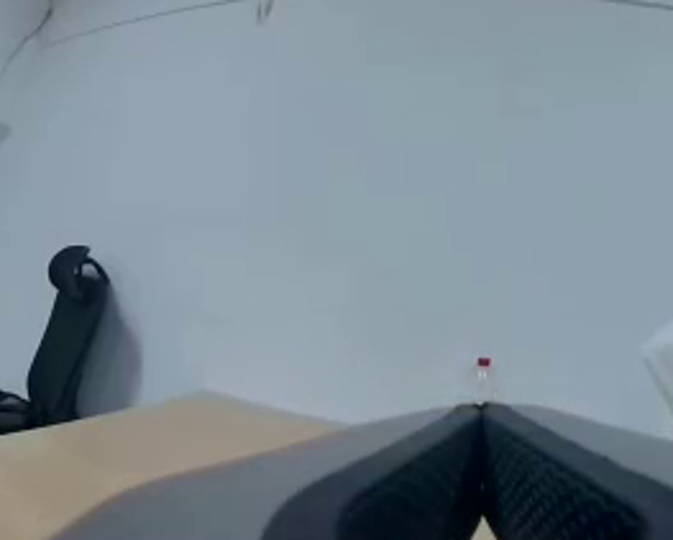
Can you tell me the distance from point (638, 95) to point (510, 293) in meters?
0.750

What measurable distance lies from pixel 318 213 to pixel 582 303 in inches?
31.72

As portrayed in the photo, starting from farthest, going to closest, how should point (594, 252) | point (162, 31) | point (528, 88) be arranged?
point (162, 31), point (528, 88), point (594, 252)

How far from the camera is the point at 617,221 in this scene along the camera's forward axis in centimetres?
85.4

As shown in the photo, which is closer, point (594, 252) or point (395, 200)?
point (594, 252)

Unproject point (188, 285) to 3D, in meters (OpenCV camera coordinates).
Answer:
(-0.494, 0.055, 1.355)

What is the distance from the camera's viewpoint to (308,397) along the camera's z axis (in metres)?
1.156

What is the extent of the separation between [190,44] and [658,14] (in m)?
1.828

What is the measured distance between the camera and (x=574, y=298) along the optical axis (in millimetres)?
889

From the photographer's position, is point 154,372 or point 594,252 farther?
point 154,372

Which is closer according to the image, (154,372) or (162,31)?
(154,372)

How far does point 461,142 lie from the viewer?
41.19 inches

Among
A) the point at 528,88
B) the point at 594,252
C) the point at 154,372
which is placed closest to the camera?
the point at 594,252

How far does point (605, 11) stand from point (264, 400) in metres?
1.691

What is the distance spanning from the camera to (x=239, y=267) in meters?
1.281

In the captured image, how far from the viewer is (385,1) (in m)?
1.203

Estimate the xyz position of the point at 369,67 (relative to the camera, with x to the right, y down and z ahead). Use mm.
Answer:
(77, -661, 1187)

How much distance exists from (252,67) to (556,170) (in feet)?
3.711

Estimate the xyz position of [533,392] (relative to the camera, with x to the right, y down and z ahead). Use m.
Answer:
(0.493, 0.342, 0.912)

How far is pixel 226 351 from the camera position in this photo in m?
1.276

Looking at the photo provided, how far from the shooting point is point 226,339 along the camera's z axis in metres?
1.278

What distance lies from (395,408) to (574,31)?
4.289 feet

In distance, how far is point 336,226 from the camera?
116.6 cm
